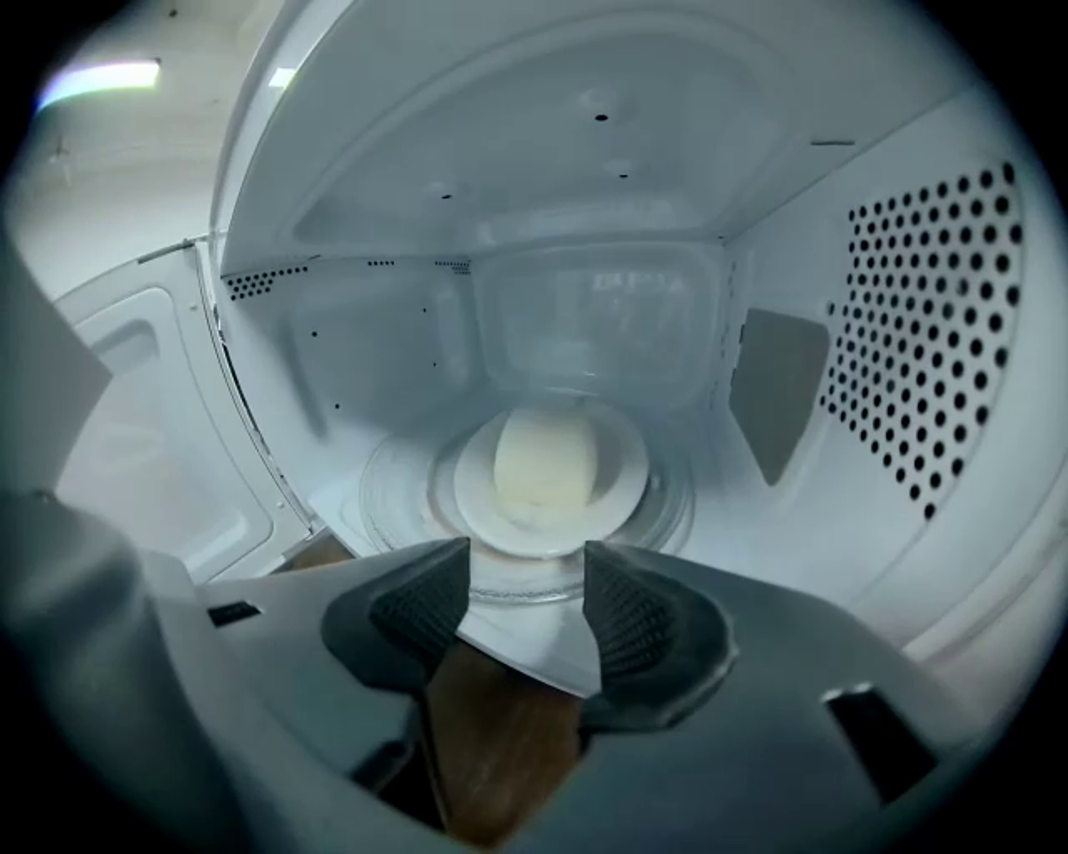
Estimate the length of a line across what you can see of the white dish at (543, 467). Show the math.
Actual span ~ 5.8 cm
Opposite edges: (495, 462), (596, 470)
Apparent span = sqrt((596 - 495)**2 + (470 - 462)**2) = 101 px
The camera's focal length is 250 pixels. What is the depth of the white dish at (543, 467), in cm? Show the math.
Depth = focal length * actual span / apparent span = 250 * 5.8 / 101 = 14.4 cm
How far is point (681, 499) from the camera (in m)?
0.146
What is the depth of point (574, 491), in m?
0.135
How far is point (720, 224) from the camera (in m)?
0.138
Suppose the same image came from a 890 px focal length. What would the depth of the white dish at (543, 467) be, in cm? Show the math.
Depth = focal length * actual span / apparent span = 890 * 5.8 / 101 = 51.1 cm
